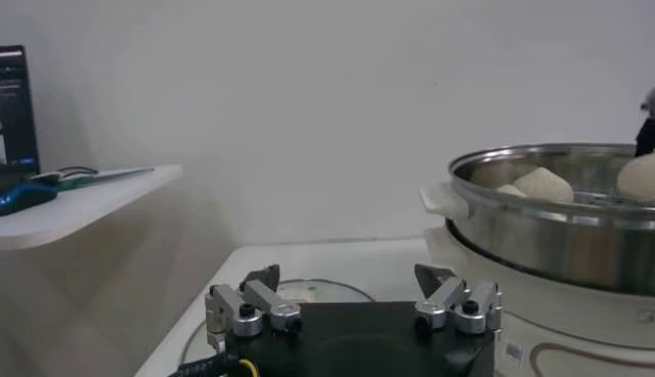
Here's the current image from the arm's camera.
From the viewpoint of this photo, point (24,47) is 64.7 cm away.
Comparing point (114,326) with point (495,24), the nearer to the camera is point (495,24).
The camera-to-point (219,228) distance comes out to 78.0 cm.
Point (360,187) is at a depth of 72.6 cm.
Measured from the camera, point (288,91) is 67.9 cm away.
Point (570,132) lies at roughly 66.3 cm from the camera.
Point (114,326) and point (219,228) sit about 42.9 cm from each other.
